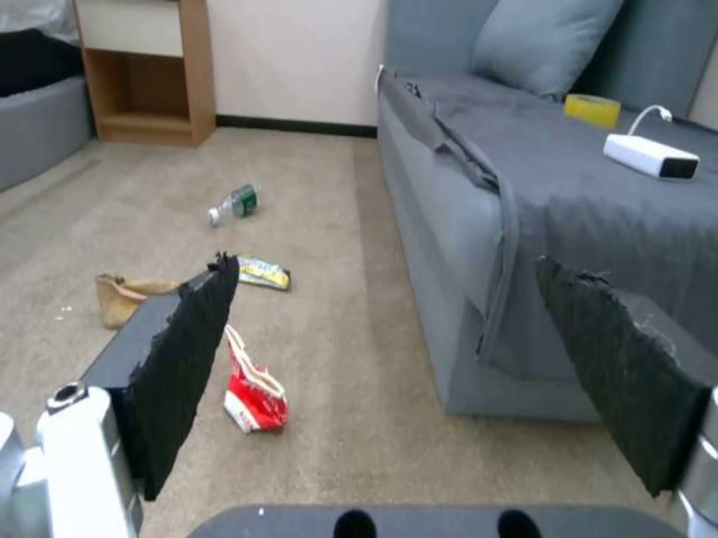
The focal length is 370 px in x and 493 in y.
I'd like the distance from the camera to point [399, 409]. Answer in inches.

24.8

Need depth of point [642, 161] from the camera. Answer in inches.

23.3

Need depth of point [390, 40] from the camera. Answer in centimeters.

164.0

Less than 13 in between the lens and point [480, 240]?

no

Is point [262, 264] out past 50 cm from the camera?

yes

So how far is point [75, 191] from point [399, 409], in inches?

45.8

